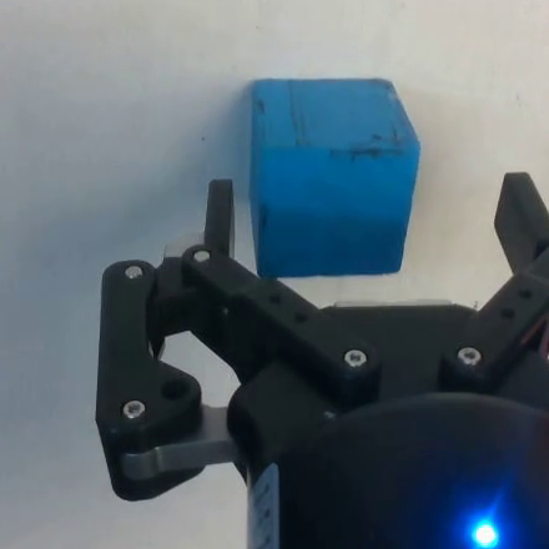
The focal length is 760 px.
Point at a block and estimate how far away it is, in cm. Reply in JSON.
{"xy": [332, 175], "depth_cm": 23.6}
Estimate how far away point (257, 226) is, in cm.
25.2
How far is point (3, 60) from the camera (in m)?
0.267
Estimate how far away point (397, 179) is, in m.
0.237
